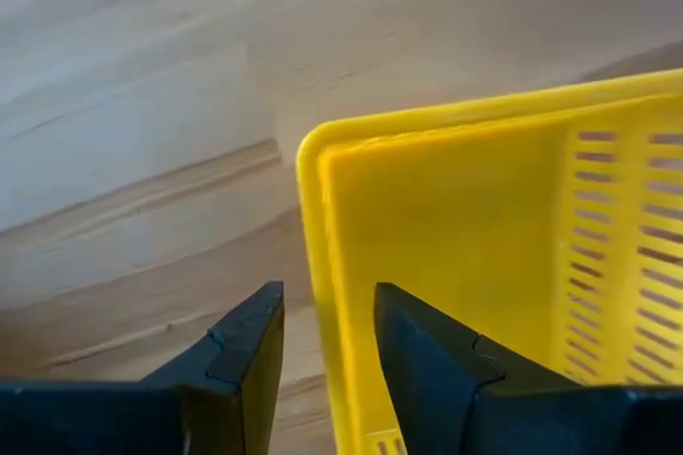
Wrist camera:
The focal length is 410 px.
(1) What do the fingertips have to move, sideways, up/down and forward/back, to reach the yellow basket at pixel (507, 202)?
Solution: 0.067 meters right, 0.014 meters up, 0.050 meters forward
